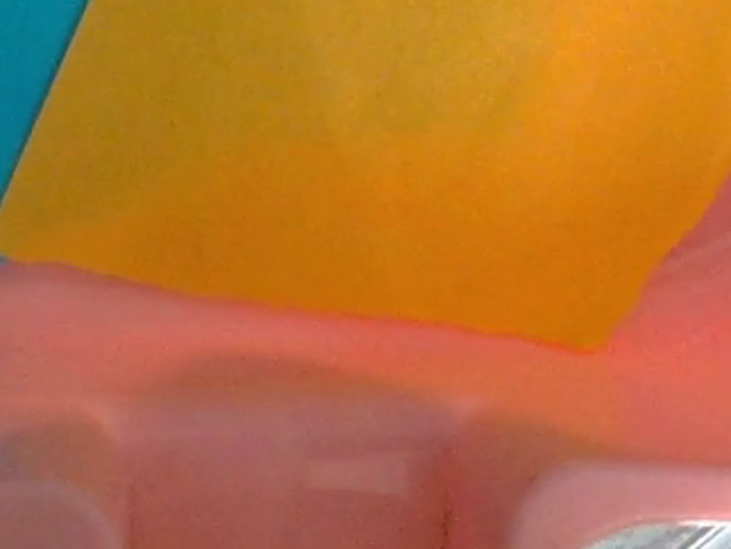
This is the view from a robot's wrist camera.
Between point [430, 134] and point [380, 507], the one closer to the camera is point [380, 507].
The camera is separated from point [673, 386] by three inches.
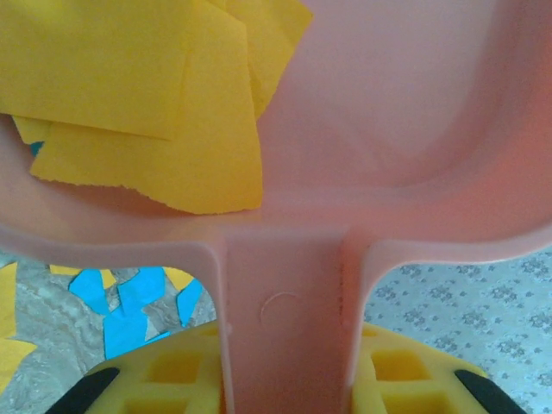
Between point [341, 278] and point [461, 279], the one closer to the camera is point [341, 278].
The camera is separated from point [56, 144] by three inches.
